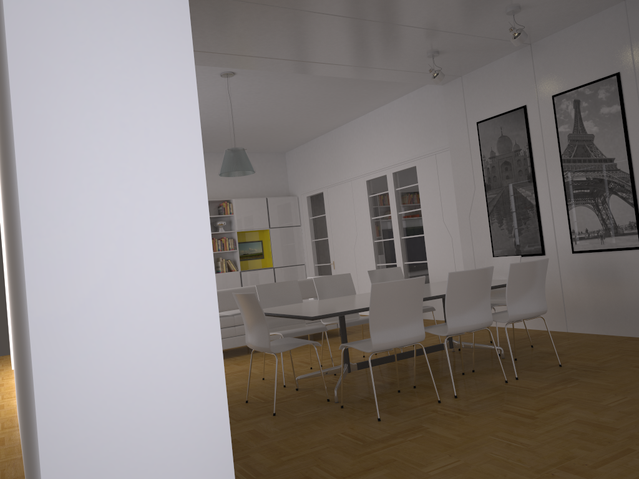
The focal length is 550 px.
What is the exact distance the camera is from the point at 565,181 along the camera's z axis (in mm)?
6110

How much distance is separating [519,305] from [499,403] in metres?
0.98

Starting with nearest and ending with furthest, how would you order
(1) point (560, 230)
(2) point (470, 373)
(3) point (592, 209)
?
(2) point (470, 373) < (3) point (592, 209) < (1) point (560, 230)

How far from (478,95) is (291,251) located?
5723 millimetres

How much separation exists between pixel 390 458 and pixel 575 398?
1.54 metres

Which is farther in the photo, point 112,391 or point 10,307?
point 10,307

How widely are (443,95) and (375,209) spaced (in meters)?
2.55

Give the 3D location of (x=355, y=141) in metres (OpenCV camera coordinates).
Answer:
(0.64, -1.55, 9.91)

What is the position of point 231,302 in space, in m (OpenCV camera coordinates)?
(-1.11, 0.93, 6.94)

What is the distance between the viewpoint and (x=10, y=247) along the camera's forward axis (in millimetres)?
2281

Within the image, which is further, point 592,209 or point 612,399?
point 592,209

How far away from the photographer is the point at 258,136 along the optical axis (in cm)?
1037

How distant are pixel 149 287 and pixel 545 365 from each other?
173 inches

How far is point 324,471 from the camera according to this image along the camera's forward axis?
2963mm

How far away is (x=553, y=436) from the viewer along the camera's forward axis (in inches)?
123

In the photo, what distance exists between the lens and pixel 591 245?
5888 mm

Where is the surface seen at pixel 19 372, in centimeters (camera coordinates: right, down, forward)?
(-135, 65, 249)

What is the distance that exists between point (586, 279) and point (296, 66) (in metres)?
3.98

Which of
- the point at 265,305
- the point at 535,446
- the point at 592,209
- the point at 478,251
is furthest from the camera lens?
the point at 478,251

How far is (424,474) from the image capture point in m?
2.79

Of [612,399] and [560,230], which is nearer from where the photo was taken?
[612,399]

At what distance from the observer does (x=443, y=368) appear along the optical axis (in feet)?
16.7

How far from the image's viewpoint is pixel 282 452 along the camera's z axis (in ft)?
10.9
